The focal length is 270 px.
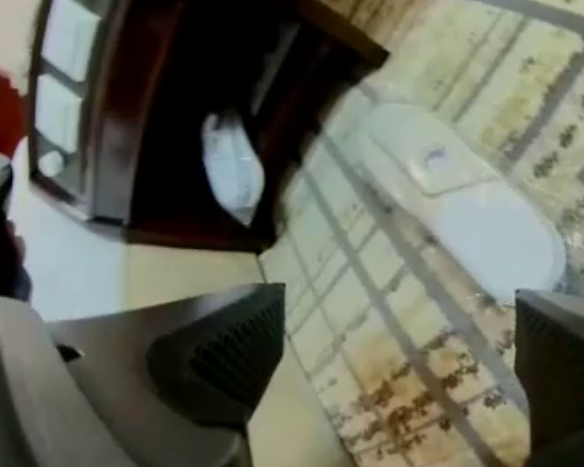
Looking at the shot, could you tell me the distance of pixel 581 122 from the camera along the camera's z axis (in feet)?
0.436

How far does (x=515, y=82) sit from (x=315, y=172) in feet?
1.249

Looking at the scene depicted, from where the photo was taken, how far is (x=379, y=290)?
36.9cm

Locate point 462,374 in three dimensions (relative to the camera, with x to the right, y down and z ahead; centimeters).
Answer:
(17.5, 17.4, 26.2)

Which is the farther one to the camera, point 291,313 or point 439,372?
point 291,313

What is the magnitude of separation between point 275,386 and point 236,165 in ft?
1.251

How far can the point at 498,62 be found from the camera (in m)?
0.199

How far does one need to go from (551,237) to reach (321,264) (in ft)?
1.220

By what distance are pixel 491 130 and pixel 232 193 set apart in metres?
0.379

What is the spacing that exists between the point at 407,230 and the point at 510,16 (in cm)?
31.3

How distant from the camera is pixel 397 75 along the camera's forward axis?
0.338 m

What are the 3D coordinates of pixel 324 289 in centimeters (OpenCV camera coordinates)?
(5.3, 9.7, 48.0)

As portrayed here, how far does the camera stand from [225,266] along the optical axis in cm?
62.7

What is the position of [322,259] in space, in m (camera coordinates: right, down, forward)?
(0.053, 0.045, 0.485)

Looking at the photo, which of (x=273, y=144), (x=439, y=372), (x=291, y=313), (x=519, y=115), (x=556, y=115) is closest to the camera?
(x=556, y=115)

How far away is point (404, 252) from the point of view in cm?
33.1

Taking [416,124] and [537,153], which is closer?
[537,153]

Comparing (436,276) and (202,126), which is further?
(202,126)

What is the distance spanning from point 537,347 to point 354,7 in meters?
0.649

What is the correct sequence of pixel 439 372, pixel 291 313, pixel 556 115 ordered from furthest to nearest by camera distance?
pixel 291 313 → pixel 439 372 → pixel 556 115

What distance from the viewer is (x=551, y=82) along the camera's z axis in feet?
0.494

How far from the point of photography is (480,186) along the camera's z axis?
7.87 inches

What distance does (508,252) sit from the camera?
0.179 metres
